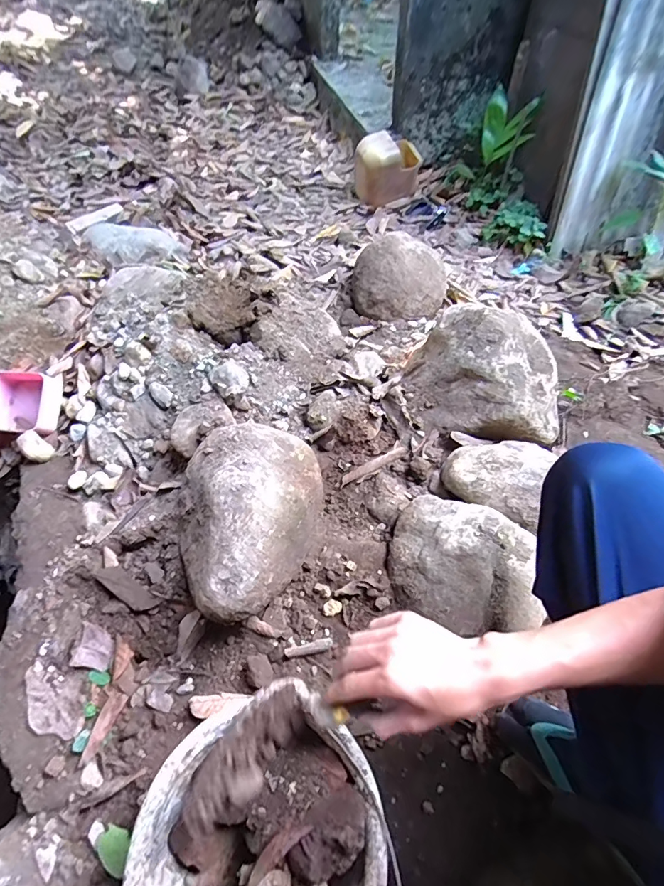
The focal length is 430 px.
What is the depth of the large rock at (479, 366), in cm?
87.4
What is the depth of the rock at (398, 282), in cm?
115.8
